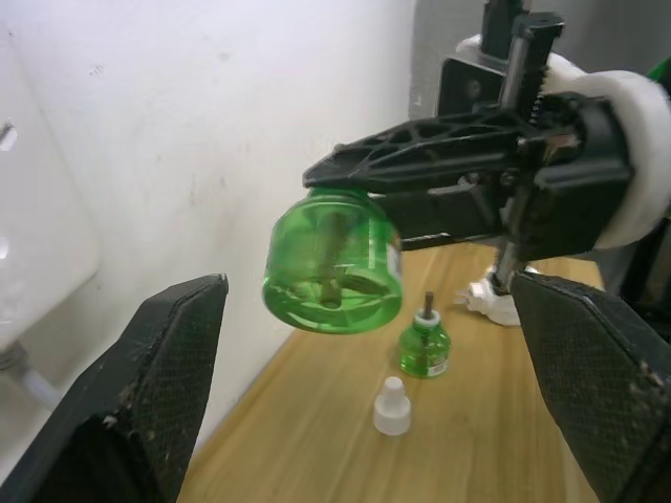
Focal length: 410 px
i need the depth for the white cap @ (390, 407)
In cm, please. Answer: 28.5 centimeters.
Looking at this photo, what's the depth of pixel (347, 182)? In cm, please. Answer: 13.1 centimeters.
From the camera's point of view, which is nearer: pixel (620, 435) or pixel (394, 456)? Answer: Pixel (620, 435).
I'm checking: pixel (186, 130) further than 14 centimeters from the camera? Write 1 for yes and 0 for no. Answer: 1
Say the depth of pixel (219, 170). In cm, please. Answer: 26.9 centimeters.
